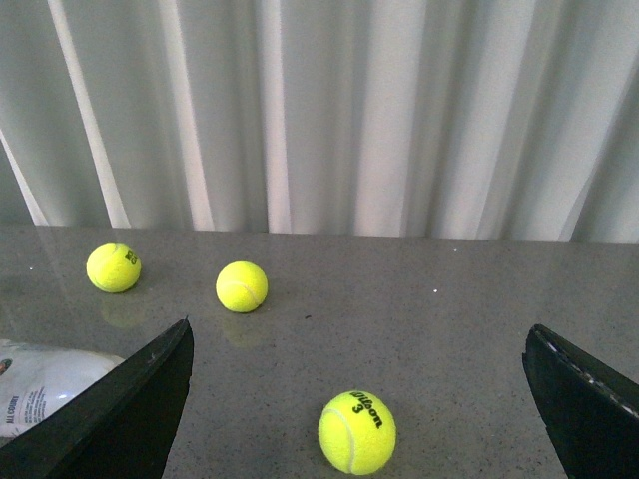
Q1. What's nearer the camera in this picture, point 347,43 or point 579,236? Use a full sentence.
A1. Between point 579,236 and point 347,43, the nearer to the camera turns out to be point 347,43.

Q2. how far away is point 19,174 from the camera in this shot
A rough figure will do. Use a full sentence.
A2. Relative to the camera, point 19,174 sits at a depth of 67 cm.

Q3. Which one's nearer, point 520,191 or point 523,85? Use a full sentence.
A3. Measured from the camera, the closer of point 520,191 and point 523,85 is point 523,85.

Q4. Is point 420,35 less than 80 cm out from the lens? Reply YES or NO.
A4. YES

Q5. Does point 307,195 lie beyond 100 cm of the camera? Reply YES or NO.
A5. NO

